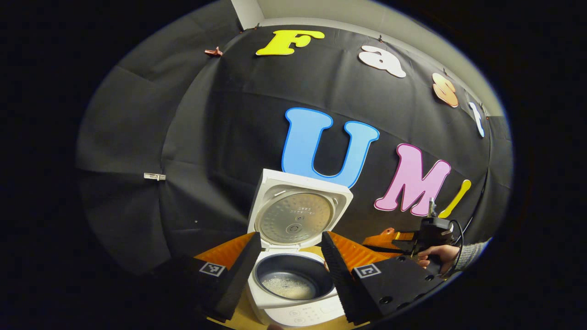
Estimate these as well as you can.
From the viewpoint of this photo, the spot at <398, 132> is 0.424 m away.
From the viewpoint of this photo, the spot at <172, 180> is 0.465 m away.
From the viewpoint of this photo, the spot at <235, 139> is 0.531 m away.
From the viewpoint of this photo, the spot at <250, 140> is 0.523 m away.
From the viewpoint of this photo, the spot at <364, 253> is 0.085 m away.
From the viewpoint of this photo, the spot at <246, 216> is 0.608 m away.
